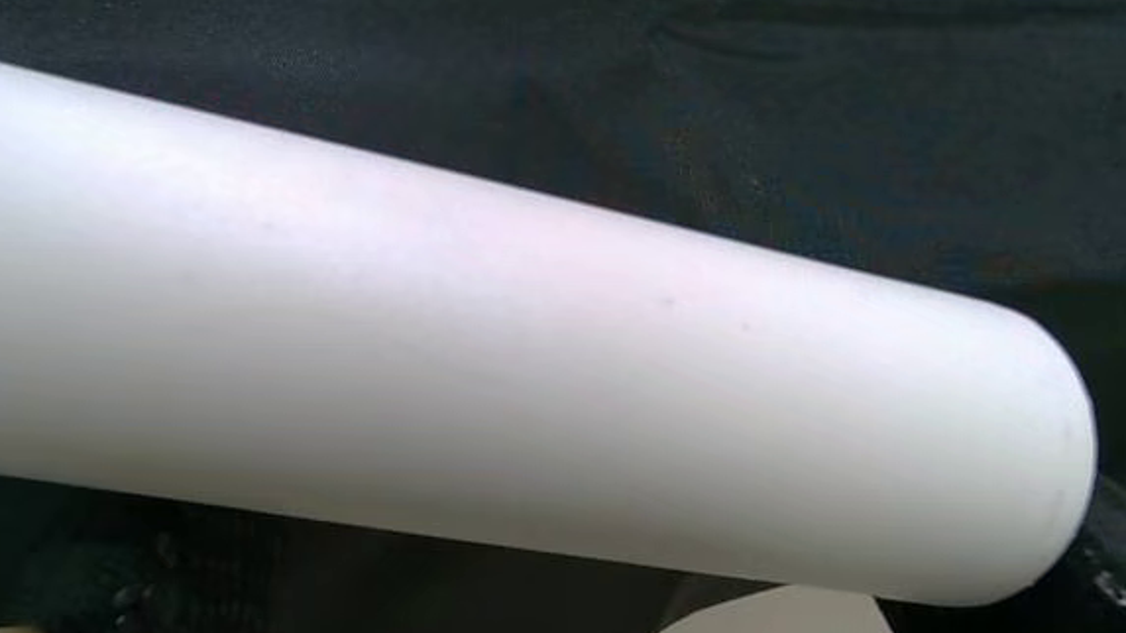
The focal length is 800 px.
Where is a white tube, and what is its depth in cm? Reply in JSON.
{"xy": [138, 293], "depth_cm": 5.5}
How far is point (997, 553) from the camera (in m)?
0.063
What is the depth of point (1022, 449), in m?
0.061
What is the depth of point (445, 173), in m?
0.064
